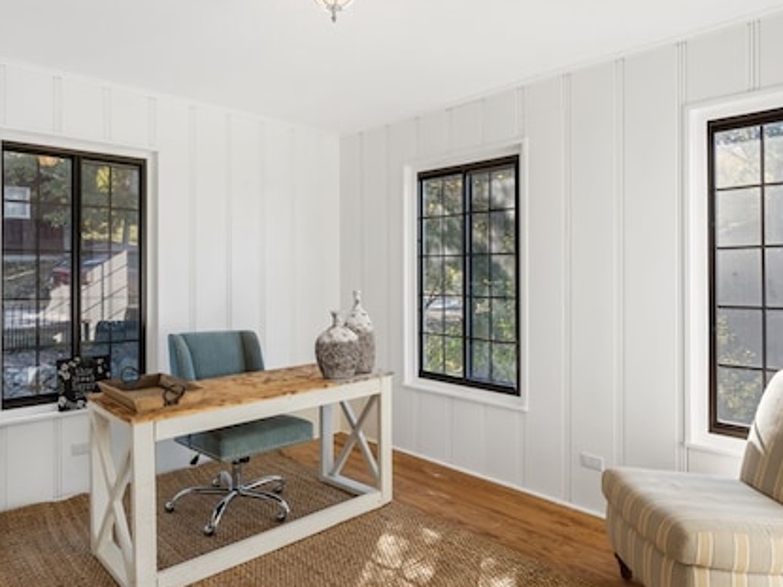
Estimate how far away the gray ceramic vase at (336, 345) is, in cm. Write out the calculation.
Opposite edges: (336, 310), (336, 381)
True size ~ 38.1 cm
Size in pixels = 381 - 310 = 71 px
Focal length ~ 580 px
Distance from the camera = focal length * true size / size in pixels = 580 * 38.1 / 71 = 311.2 cm
